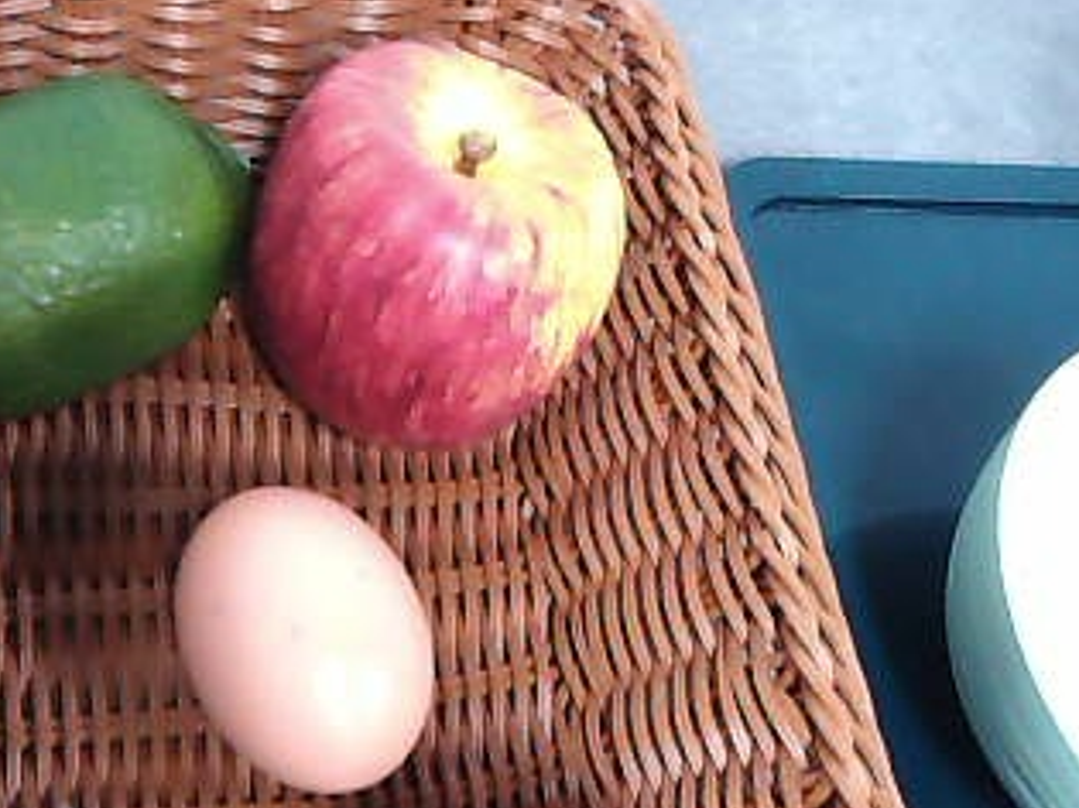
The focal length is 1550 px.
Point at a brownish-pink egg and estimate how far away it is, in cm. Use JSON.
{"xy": [299, 611], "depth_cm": 26.7}
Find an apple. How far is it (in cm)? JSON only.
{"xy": [443, 227], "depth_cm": 27.3}
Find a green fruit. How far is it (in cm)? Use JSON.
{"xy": [46, 241], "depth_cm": 26.8}
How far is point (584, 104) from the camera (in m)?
0.335
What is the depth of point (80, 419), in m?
0.314
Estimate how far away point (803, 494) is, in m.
0.293
